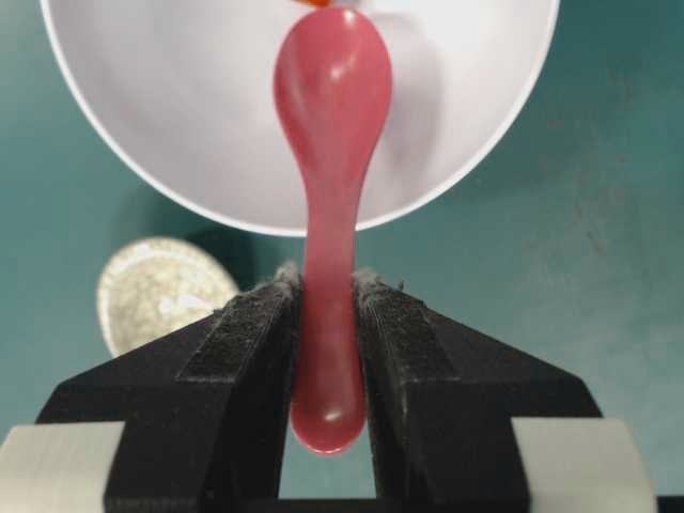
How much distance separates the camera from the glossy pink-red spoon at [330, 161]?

I'd say 17.8 centimetres.

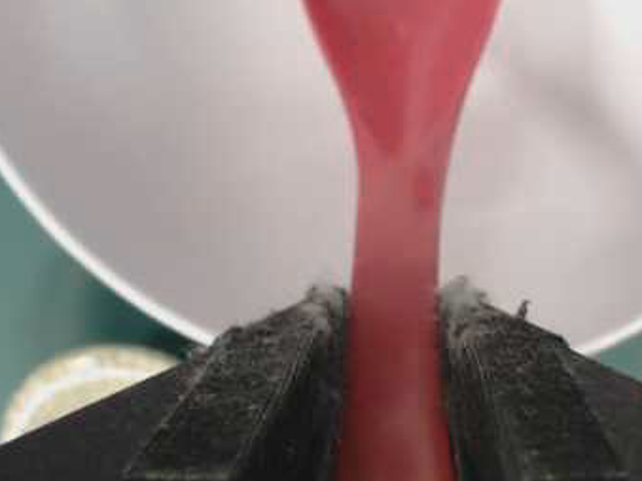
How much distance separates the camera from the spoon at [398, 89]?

I'd say 17.8 centimetres.

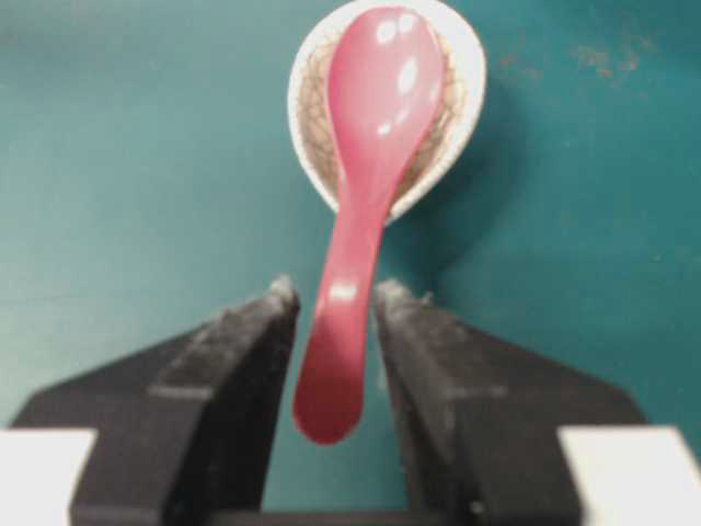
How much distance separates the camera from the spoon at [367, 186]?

I'd say 20.0 centimetres.

